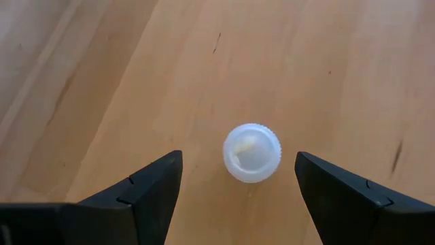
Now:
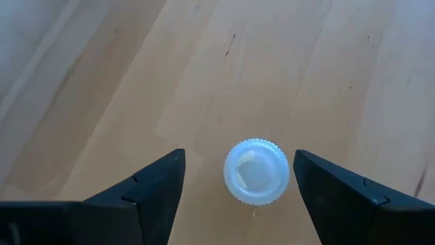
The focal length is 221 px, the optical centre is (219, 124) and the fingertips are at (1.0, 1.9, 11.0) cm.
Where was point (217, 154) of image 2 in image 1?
[212, 143]
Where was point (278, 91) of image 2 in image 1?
[263, 82]
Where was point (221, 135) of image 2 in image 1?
[215, 125]
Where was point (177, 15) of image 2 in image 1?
[166, 17]
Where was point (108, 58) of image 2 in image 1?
[105, 63]
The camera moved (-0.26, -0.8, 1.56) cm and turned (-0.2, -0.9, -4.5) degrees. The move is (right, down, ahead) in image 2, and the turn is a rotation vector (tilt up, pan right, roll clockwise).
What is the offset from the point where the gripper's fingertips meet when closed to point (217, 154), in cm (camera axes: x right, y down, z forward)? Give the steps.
Same point in image 1: (212, 143)
Lens distortion: small
Corrected for the turn = (212, 143) rotated by (0.2, 0.9, 4.5) degrees = (214, 142)
Parallax in y = 142 − 154 = -12 px
Pixels from centre = 142 − 124 = 18 px
Depth = (focal length × move down − pixels from centre × move ahead) ÷ parallax = (221 × (-0.8) − 18 × 1.56) ÷ (-12) = (-176.8 − 28.08) ÷ (-12) = -204.88 ÷ (-12) = 17.1 cm
Right of the camera = (x − centre x) × depth ÷ focal length = (217 − 219) × 17.1 ÷ 221 = -0.2 cm
Down from the camera = (y − centre y) × depth ÷ focal length = (154 − 124) × 17.1 ÷ 221 = 2.3 cm
Offset = (right, down, depth) − fingertips = (-0.2, 2.3, 17.1) − (1.0, 1.9, 11.0) = (-1.2, 0.4, 6.1) cm
Would the fingertips close on that exact spot? no
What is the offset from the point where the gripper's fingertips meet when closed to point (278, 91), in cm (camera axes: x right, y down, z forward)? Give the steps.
Same point in image 1: (263, 82)
Lens distortion: small
Corrected for the turn = (263, 82) rotated by (0.2, 0.9, 4.5) degrees = (270, 85)
Parallax in x = 270 − 278 = -8 px, too small to triangulate
Depth ≈ 17.5 cm
Right of the camera = (x − centre x) × depth ÷ focal length = (278 − 219) × 17.5 ÷ 221 = 4.7 cm
Down from the camera = (y − centre y) × depth ÷ focal length = (91 − 124) × 17.5 ÷ 221 = -2.6 cm
Offset = (right, down, depth) − fingertips = (4.7, -2.6, 17.5) − (1.0, 1.9, 11.0) = (3.7, -4.5, 6.5) cm
Would the fingertips close on that exact spot? no
